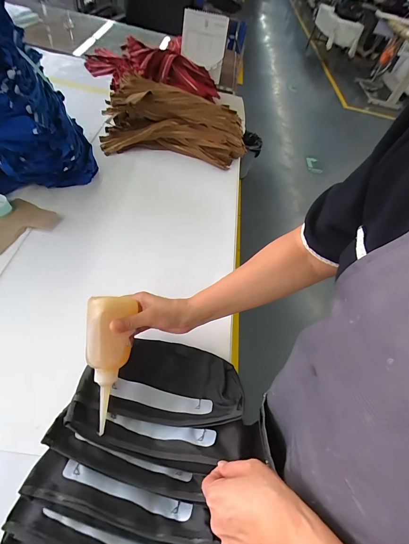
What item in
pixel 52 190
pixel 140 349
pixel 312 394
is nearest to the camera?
pixel 312 394

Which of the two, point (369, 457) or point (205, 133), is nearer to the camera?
point (369, 457)

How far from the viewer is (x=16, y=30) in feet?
1.947

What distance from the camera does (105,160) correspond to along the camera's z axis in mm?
812

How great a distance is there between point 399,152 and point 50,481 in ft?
1.584

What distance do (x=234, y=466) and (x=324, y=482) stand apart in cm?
10.4

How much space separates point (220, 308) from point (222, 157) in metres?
0.583

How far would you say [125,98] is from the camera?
80.3 cm

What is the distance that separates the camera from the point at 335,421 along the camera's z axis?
216 millimetres

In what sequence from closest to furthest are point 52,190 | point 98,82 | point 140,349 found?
1. point 140,349
2. point 52,190
3. point 98,82

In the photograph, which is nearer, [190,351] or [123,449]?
[123,449]

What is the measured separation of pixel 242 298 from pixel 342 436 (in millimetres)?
226

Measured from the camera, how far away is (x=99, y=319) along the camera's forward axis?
0.364 meters

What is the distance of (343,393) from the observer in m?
0.204

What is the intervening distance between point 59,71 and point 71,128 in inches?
32.00

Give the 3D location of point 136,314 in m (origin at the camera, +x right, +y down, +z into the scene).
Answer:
(-0.095, 0.059, 0.388)

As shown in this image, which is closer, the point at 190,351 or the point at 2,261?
the point at 190,351

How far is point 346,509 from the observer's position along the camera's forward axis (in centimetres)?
21.8

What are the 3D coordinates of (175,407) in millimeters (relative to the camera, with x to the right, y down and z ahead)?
(-43, 202, 411)

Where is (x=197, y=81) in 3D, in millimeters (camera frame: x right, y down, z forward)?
(-25, -690, 1000)

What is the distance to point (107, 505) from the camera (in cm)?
32.0

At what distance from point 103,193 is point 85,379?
52.3cm

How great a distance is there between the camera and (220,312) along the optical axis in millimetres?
421
